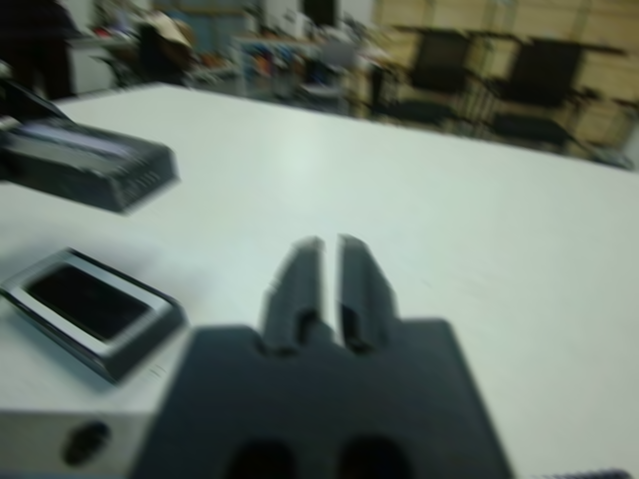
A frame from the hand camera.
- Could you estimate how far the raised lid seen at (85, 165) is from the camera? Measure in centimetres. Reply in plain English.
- I'd estimate 16.2 cm.
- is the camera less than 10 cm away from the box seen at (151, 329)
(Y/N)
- N
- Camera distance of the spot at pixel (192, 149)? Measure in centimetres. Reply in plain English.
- About 43.8 cm.
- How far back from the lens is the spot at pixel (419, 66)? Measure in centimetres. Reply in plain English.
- About 244.1 cm.
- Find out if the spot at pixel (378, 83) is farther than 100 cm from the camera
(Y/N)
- Y
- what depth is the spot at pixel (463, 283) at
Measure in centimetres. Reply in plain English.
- 23.7 cm from the camera.
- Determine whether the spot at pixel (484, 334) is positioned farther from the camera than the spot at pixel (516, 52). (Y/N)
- N
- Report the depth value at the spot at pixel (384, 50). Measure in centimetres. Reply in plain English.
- 292.3 cm.
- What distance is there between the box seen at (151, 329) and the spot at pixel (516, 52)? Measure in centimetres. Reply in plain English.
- 284.5 cm
